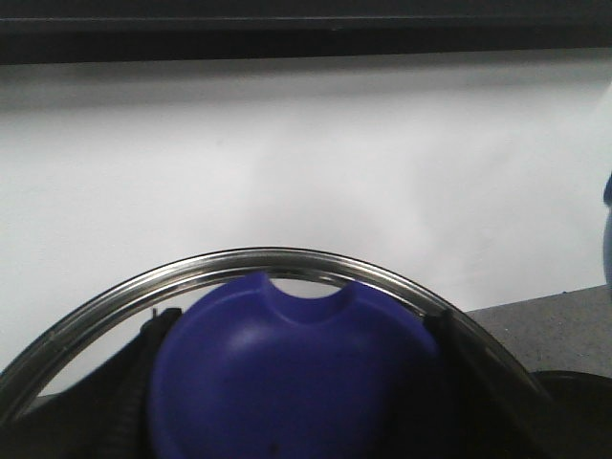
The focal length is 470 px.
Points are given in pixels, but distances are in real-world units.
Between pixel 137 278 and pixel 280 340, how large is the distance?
0.072 m

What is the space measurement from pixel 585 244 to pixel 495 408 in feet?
1.808

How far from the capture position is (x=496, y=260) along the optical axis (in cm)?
51.2

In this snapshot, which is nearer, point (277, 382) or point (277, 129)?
point (277, 382)

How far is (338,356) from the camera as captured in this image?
0.098 metres

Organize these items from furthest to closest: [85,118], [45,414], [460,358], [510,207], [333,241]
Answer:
1. [510,207]
2. [333,241]
3. [85,118]
4. [460,358]
5. [45,414]

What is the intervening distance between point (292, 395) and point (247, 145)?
279mm

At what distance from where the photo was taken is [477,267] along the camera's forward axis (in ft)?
1.671

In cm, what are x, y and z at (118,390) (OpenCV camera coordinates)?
(-3.0, 2.8, 7.5)

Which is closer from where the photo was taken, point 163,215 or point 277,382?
point 277,382

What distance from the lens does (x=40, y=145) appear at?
31.1 centimetres

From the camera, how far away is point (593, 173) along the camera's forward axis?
1.600 feet

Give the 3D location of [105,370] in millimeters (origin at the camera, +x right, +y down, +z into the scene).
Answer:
(-34, 27, 81)

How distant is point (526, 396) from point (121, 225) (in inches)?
13.10

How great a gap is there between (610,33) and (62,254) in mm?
423

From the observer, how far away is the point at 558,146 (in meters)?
0.455

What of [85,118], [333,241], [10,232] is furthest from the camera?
[333,241]

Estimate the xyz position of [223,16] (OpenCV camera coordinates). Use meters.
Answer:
(-0.042, -0.097, 0.238)

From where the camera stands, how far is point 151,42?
238 mm

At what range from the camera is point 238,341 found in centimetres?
9.8

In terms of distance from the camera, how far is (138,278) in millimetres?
151

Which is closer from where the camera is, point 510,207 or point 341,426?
point 341,426
